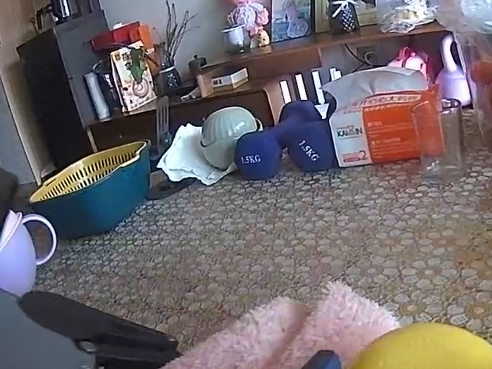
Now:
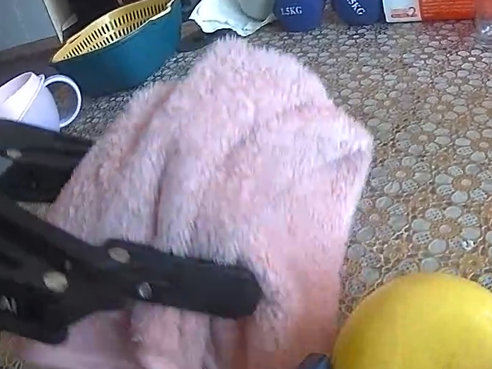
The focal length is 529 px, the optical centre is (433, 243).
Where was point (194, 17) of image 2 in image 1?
[161, 165]
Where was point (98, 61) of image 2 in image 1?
[72, 204]
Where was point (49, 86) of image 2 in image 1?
[26, 224]
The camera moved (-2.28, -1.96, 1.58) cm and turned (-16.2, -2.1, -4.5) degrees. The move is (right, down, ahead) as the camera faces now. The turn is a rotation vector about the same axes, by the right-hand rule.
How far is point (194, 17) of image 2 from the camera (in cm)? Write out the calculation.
Same point in image 1: (161, 165)
Lens distortion: too large to triangulate
Depth by eye ≈ 58.2 cm
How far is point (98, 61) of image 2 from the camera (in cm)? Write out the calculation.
Same point in image 1: (72, 204)
Lens distortion: too large to triangulate
Depth by eye ≈ 50.5 cm
